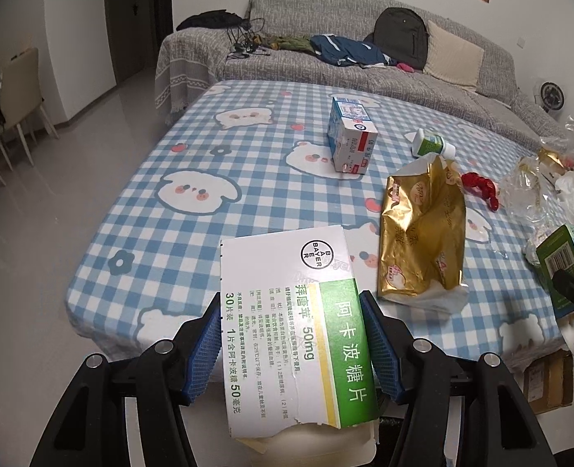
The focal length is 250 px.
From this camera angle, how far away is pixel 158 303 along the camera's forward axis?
0.19 metres

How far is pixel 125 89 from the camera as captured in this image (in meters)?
2.10

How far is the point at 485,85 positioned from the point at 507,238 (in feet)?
5.53

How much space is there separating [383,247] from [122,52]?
329.7 centimetres

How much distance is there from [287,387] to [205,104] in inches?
20.11

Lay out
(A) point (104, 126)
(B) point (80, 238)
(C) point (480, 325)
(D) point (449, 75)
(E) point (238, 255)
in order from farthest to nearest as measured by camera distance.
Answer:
(A) point (104, 126), (D) point (449, 75), (B) point (80, 238), (C) point (480, 325), (E) point (238, 255)

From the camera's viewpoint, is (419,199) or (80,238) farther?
(80,238)

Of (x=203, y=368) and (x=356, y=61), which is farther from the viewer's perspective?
(x=356, y=61)

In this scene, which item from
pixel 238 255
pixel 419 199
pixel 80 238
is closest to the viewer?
pixel 238 255

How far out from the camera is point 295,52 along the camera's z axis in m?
1.02

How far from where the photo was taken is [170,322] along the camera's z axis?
18.3 cm

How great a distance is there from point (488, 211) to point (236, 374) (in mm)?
395

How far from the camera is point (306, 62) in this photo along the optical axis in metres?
0.90

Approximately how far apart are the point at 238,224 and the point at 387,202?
0.16 m

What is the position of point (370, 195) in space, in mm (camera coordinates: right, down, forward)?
(100, -46, 292)

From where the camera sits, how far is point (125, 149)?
4.107 ft

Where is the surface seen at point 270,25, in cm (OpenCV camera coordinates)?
(-10.7, -122.5, 112.6)

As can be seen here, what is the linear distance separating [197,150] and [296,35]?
52.37 inches

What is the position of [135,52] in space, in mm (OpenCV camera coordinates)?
(-1861, -2209, 2102)

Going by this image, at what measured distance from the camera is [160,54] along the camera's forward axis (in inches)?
31.46

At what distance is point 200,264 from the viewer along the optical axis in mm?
221

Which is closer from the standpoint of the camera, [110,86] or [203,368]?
[203,368]

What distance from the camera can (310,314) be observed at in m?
0.10
